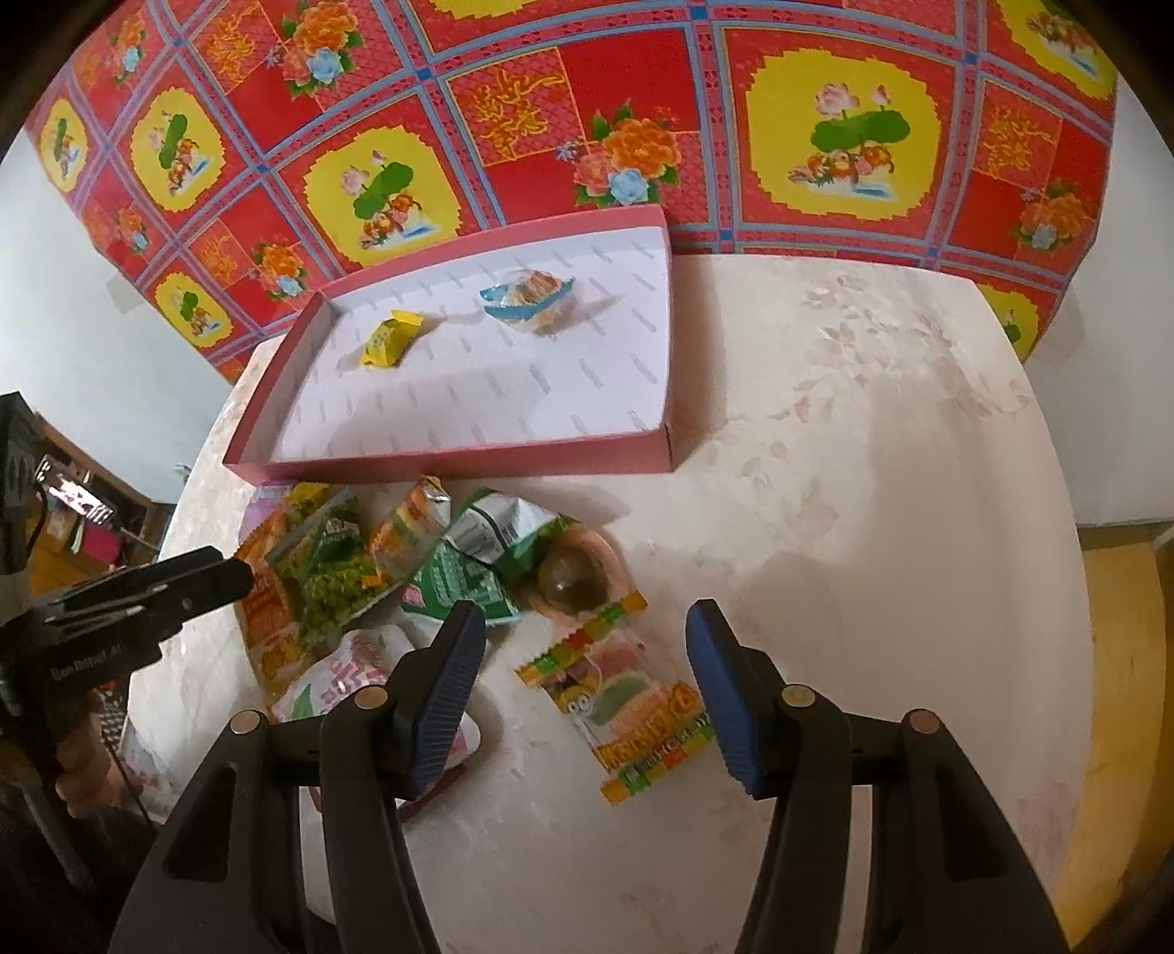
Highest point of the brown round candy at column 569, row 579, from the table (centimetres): 2
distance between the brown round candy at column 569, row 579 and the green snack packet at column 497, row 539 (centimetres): 3
